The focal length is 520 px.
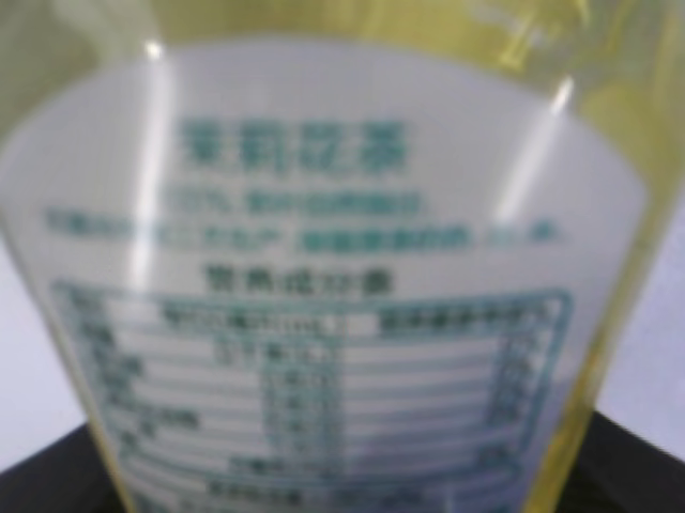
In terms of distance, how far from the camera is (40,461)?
71 millimetres

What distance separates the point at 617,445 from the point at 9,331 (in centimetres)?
13.6

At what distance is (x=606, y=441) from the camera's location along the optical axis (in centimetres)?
7.5

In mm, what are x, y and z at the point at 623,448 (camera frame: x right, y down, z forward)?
(39, 29, 73)

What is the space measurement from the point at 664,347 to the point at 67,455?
12.2 centimetres

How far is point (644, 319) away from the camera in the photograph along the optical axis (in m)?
0.117

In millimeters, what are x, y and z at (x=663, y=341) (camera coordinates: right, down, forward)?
(73, 24, 121)

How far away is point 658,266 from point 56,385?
0.497 ft

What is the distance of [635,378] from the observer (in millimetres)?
128

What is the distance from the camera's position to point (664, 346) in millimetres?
122

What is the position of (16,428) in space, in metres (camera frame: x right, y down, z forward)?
(-0.097, 0.057, 0.157)

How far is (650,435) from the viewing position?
13.9 centimetres

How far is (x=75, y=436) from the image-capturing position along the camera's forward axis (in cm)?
7.8

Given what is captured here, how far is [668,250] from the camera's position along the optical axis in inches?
4.24

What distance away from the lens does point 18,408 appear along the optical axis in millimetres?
151
